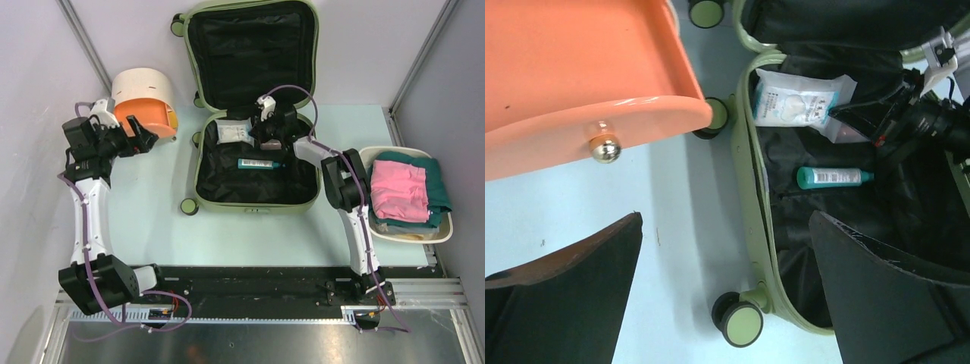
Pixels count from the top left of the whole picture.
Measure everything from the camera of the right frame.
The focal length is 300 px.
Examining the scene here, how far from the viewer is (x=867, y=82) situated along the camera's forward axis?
0.53 metres

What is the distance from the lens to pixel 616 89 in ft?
0.84

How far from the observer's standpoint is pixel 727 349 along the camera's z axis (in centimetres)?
39.5

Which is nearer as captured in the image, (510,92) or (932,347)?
(932,347)

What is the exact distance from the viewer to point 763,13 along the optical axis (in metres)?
0.41

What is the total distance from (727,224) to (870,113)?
0.896 ft

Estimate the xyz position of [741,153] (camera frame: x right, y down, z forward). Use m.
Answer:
(0.017, -0.044, 0.413)

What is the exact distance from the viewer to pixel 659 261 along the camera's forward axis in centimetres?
39.8

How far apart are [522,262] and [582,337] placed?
326 mm

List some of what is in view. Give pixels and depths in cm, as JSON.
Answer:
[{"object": "tube", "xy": [835, 177], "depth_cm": 51.7}, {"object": "packet", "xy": [795, 102], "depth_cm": 46.6}, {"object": "wheel", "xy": [741, 322], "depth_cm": 36.2}, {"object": "orange drawer", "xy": [576, 76], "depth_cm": 24.6}]

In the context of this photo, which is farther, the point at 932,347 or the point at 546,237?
the point at 546,237

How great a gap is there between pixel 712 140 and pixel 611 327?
0.39 meters

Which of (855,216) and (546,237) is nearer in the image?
(546,237)

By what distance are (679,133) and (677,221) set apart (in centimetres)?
18.0

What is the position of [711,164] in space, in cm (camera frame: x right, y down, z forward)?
(-3.0, -3.2, 46.9)

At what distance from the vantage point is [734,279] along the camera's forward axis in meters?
0.43

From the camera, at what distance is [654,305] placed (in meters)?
0.38

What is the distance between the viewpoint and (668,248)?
408 mm
